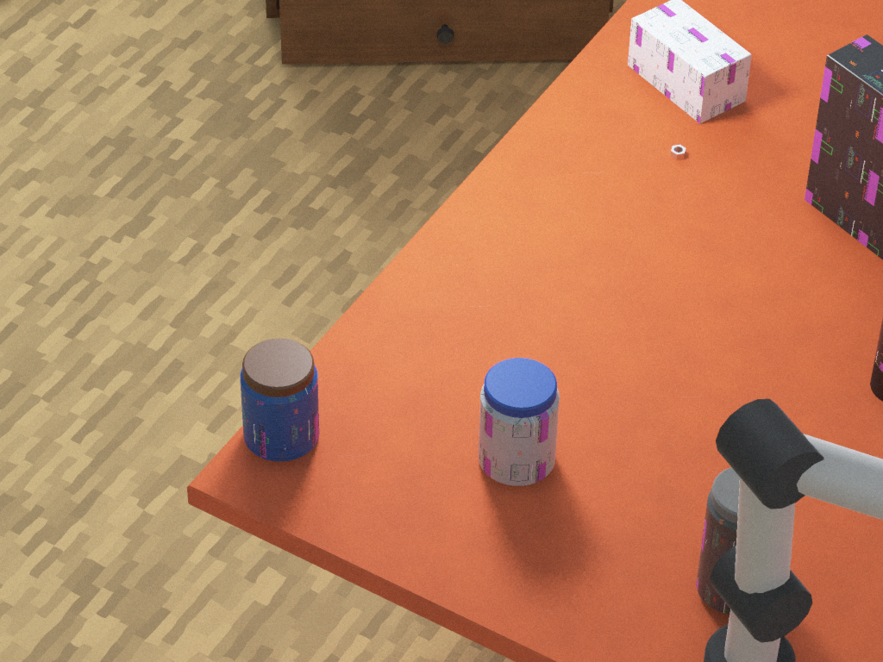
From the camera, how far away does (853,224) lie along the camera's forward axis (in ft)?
9.396

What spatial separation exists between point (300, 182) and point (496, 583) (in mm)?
1453

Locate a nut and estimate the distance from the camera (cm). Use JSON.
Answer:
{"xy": [678, 154], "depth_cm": 296.1}

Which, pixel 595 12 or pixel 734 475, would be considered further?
pixel 595 12

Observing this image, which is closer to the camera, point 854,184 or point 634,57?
point 854,184

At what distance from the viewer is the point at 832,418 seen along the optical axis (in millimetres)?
2674

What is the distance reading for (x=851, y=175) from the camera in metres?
2.827

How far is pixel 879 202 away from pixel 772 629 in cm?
66.5

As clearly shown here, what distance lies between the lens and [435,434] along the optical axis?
2650 millimetres

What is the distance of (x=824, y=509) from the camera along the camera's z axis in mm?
2583

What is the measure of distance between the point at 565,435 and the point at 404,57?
149.1 cm

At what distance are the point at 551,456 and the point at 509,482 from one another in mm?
51

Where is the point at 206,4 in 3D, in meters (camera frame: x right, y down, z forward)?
(-0.387, -0.538, 4.163)

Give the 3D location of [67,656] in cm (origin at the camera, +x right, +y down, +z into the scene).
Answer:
(-47.5, 41.3, 320.7)

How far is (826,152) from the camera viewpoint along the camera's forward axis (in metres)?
2.845

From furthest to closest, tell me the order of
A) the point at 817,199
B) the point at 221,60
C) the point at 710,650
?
the point at 221,60
the point at 817,199
the point at 710,650

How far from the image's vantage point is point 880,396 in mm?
2690

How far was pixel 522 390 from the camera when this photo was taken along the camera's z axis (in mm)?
2535
